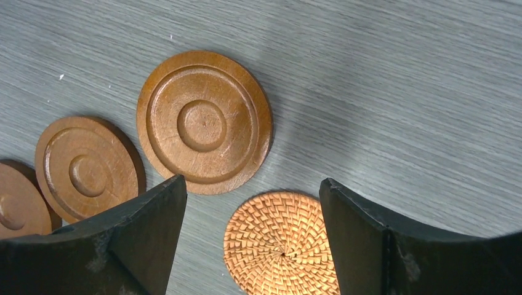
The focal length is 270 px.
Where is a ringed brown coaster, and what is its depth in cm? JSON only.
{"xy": [204, 116], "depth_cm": 20.6}
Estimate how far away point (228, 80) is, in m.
0.192
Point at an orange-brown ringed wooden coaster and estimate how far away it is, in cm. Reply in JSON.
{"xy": [87, 161], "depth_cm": 23.5}
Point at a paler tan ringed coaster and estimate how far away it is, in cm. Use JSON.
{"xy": [277, 255], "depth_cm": 21.7}
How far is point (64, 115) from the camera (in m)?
0.239
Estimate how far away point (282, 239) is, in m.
0.213
